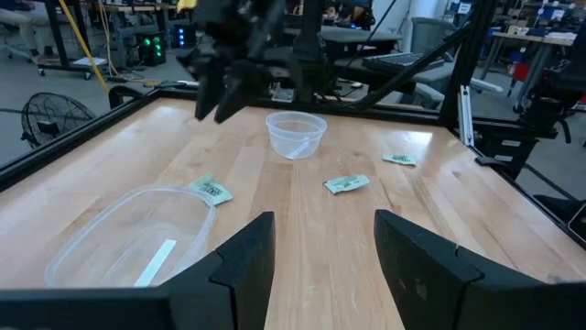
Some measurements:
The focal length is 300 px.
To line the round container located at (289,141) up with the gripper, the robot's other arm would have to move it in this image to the right.
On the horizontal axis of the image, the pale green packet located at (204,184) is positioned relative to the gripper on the left.
